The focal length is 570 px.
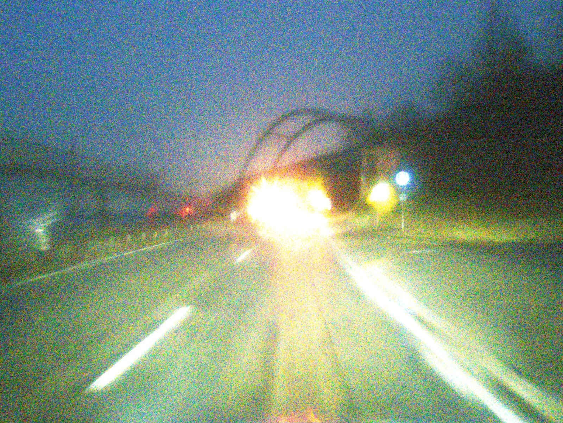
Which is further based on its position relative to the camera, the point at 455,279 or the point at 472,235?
the point at 472,235

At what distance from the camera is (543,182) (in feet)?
79.6

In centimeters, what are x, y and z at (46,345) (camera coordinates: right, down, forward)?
(-280, 152, 691)

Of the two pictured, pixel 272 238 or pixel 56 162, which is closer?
pixel 272 238

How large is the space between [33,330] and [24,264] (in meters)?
7.33

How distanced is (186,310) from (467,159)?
27602 mm

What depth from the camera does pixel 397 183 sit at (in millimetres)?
27978

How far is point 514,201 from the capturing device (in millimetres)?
23393

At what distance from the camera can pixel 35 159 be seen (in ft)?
178

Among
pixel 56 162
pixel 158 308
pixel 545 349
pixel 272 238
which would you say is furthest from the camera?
pixel 56 162

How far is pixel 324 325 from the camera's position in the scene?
8.06 m

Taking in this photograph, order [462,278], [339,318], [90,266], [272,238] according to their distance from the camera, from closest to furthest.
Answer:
[339,318]
[462,278]
[90,266]
[272,238]

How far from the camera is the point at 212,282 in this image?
12.9 metres

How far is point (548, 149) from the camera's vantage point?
2424 centimetres

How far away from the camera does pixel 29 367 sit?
5.85 meters

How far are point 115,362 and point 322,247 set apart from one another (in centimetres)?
2012

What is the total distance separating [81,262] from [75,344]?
31.0 ft

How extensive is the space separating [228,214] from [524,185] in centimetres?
3074

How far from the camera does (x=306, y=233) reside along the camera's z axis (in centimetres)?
2603

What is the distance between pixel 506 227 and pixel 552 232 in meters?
2.26

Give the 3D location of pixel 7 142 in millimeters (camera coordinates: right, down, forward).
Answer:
(-23412, -5594, 49609)

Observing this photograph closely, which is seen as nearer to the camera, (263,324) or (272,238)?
(263,324)

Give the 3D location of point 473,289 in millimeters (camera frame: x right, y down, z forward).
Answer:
(3495, 1356, 10203)
